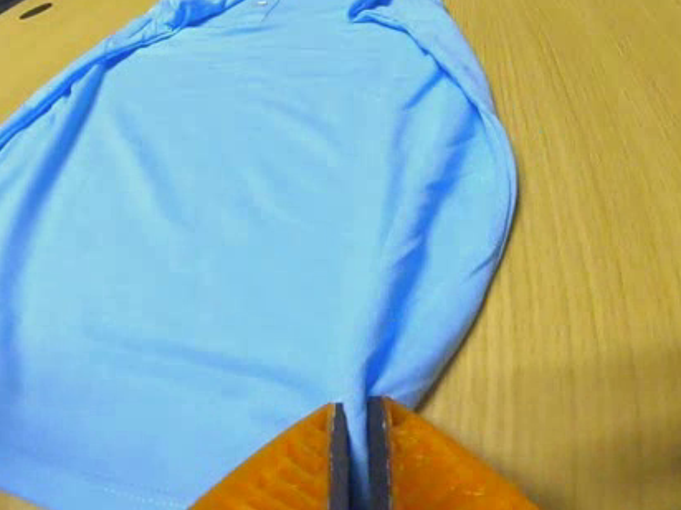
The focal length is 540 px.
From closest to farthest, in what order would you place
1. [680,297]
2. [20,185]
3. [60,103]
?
[680,297] → [20,185] → [60,103]

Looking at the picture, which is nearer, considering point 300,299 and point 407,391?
point 407,391

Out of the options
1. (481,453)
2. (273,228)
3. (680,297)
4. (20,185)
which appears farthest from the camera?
(20,185)

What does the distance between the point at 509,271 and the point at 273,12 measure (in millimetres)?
346

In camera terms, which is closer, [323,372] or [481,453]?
[481,453]

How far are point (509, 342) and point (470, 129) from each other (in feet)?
0.436

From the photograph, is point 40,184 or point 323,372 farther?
point 40,184

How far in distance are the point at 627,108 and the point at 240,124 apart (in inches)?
8.64

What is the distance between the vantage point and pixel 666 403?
14.2cm

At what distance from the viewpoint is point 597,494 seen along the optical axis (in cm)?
12.8

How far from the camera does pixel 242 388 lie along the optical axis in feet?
0.569

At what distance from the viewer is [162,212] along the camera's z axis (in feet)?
0.793

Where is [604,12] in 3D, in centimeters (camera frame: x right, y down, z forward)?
(21.4, -21.6, 34.5)

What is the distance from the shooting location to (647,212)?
0.651 ft

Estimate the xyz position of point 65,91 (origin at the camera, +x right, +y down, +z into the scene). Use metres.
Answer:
(-0.213, -0.135, 0.347)

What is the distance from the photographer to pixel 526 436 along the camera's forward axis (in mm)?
147

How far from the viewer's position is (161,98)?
0.321m

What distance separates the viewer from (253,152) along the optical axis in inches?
10.47

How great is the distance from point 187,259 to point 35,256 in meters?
0.086

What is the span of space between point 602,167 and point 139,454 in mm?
234

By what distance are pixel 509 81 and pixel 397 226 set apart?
14.8cm

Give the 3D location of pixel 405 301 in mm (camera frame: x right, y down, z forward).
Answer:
(23, 19, 187)

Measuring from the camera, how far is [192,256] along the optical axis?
8.67 inches
